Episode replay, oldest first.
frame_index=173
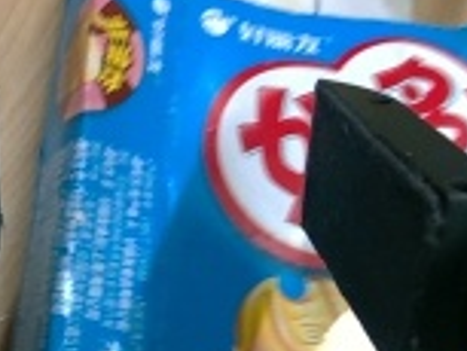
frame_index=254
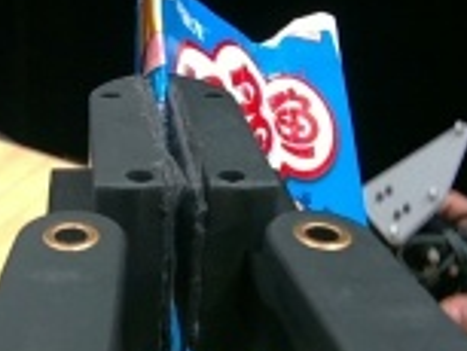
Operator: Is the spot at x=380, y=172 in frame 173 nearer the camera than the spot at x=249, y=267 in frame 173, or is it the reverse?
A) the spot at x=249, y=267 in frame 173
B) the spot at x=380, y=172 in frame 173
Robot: B
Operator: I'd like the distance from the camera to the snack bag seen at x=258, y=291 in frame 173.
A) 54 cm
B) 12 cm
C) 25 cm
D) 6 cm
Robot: B
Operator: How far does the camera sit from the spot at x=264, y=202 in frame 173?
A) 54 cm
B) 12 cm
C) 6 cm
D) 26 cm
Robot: B
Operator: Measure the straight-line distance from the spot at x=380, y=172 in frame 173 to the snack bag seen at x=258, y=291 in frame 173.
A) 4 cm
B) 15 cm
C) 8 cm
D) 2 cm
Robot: A
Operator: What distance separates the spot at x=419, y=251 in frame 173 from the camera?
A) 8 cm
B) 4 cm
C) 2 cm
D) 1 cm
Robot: A
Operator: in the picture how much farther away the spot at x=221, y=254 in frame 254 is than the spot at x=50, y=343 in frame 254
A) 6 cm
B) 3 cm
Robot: B
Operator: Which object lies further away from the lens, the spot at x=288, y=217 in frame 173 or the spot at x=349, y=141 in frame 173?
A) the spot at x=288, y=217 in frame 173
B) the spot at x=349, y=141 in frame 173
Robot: A
